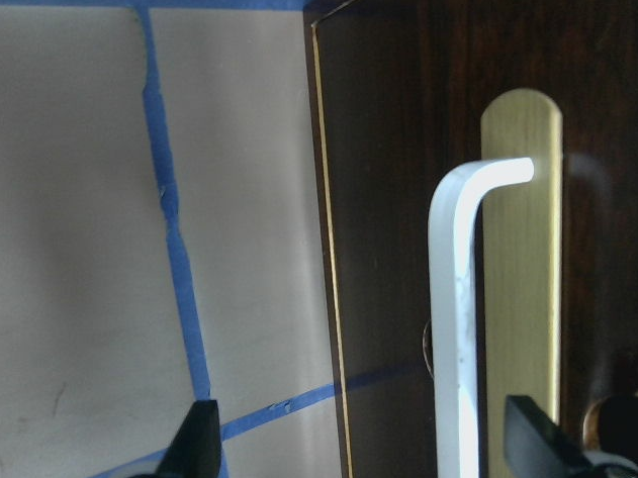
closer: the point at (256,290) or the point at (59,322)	the point at (59,322)
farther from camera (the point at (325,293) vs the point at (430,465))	the point at (325,293)
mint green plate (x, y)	can't see any mint green plate
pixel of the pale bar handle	(451,329)
